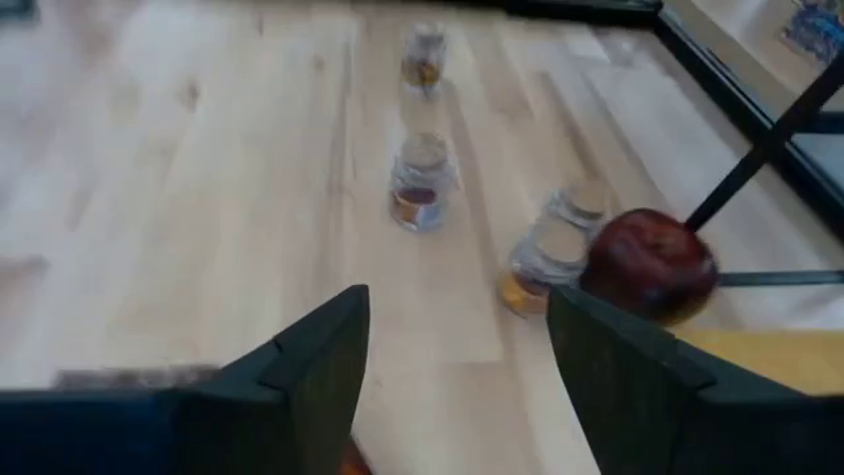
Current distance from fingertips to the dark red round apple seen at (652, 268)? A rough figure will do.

It measures 16 centimeters.

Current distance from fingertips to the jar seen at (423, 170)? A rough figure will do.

It measures 18 centimeters.

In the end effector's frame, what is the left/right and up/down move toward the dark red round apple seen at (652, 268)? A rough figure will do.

Move 11 centimeters right and 4 centimeters down.

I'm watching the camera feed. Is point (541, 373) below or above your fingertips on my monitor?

In the image, point (541, 373) is below the fingertips.

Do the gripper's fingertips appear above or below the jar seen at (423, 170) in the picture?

The gripper's fingertips appear below the jar seen at (423, 170) in the picture.

